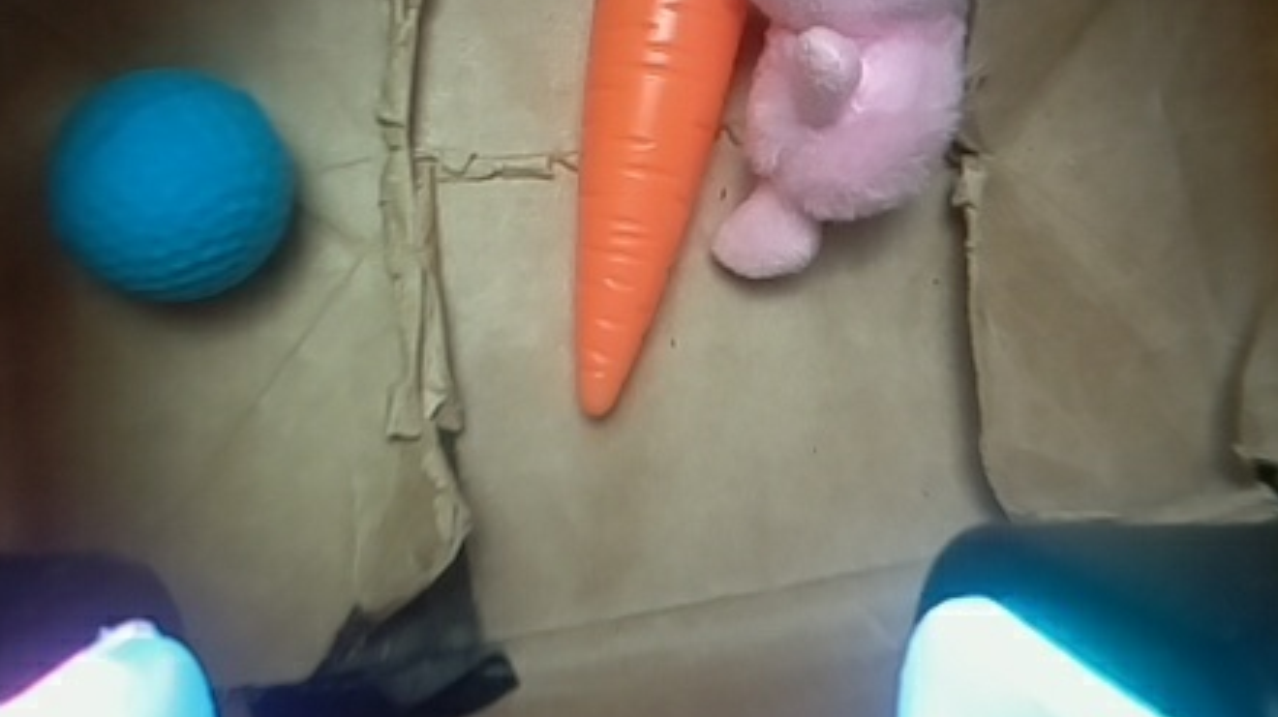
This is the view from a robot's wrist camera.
which is deeper the brown paper bag at (806, 445) or the blue ball at (169, 181)
A) the blue ball B) the brown paper bag
B) the brown paper bag
Judging by the image, how wide do you think the blue ball at (169, 181) is?
A) 41 millimeters B) 68 millimeters
A) 41 millimeters
What depth would a depth sensor at the camera report for the toy carrot at (646, 126)?
A) 111 millimeters B) 174 millimeters
B) 174 millimeters
